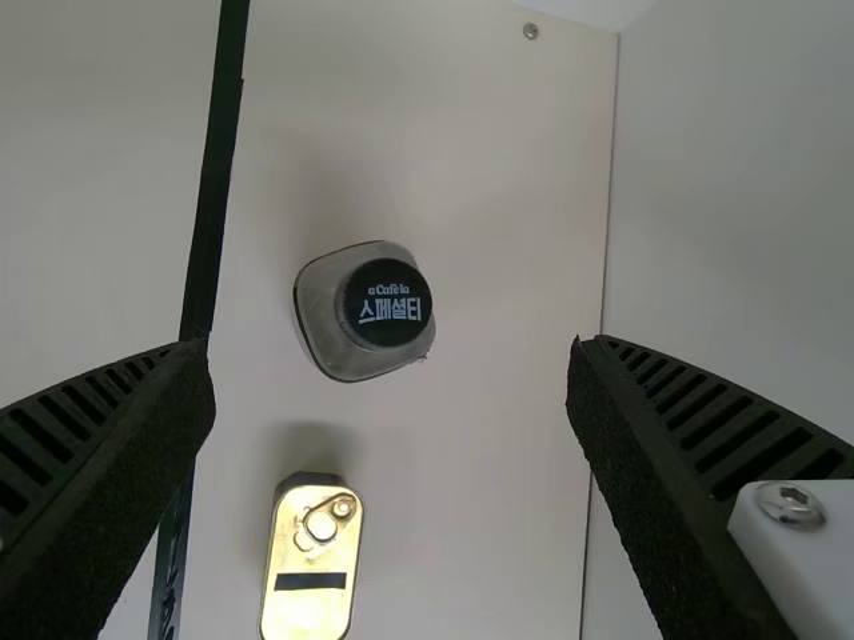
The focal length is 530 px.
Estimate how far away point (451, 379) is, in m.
0.397
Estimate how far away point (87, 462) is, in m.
0.075
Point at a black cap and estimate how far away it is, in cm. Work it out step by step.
Position in the image: (383, 300)
Edge pixels: (339, 303), (431, 303)
Apparent span = 431 − 339 = 92 px
Real span ≈ 3.9 cm
Distance from the camera = focal length × real span ÷ apparent span = 530 × 3.9 ÷ 92 = 22.5 cm
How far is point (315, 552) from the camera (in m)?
0.318
